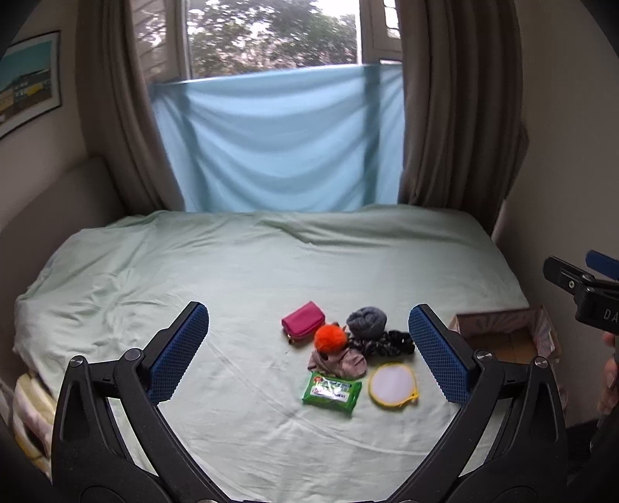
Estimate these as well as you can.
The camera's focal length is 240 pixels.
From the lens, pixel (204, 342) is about 526 millimetres away.
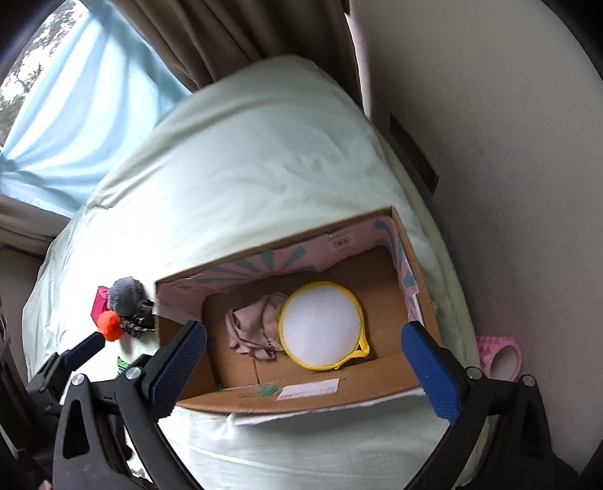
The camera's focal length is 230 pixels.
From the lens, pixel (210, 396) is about 251 millimetres away.
